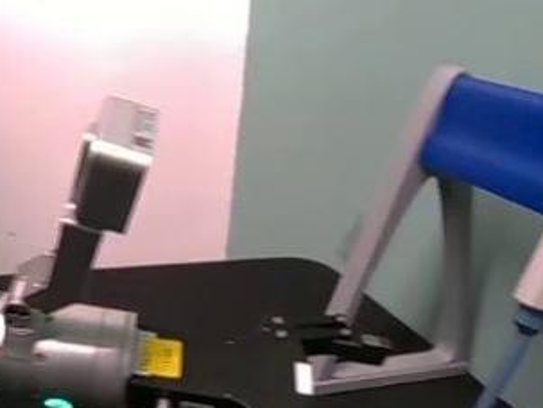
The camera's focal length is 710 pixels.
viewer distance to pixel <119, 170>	0.261 meters
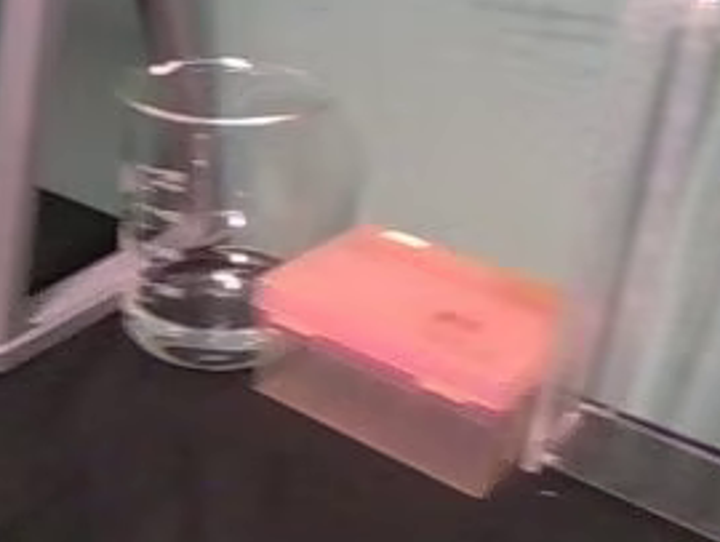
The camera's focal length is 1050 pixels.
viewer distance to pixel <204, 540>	0.362 meters
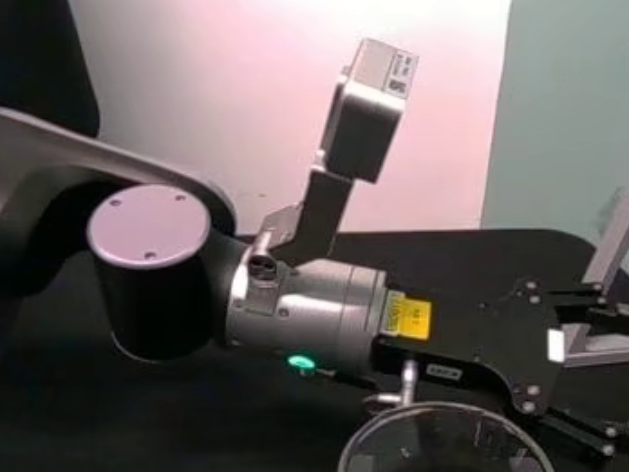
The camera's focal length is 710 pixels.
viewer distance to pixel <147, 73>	0.995 meters
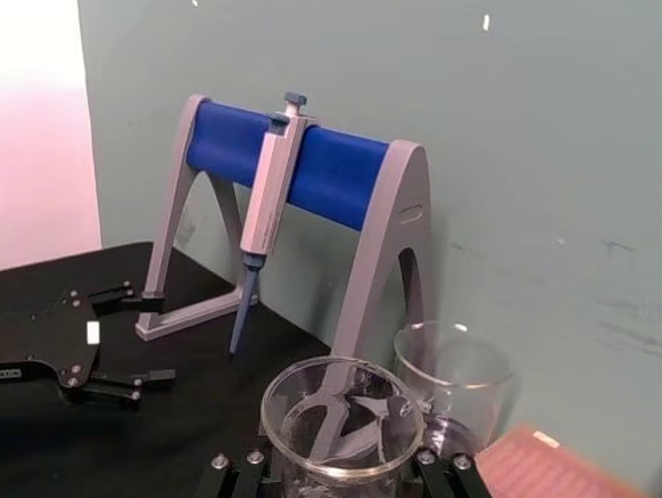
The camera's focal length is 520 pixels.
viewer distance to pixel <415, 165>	0.378 meters
